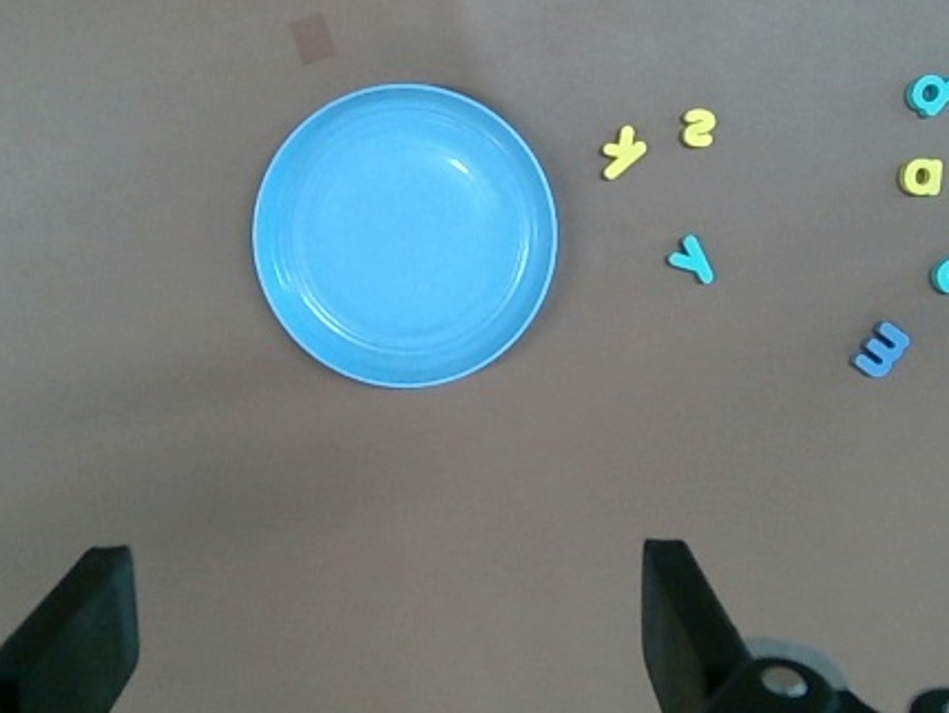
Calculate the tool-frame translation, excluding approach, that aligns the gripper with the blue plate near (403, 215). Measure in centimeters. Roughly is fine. left by 2 / up by 4
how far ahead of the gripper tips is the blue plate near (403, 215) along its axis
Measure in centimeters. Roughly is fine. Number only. 41
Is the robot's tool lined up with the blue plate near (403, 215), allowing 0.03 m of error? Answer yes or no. no
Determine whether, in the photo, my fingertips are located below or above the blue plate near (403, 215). below
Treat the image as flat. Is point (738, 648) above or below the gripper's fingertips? below
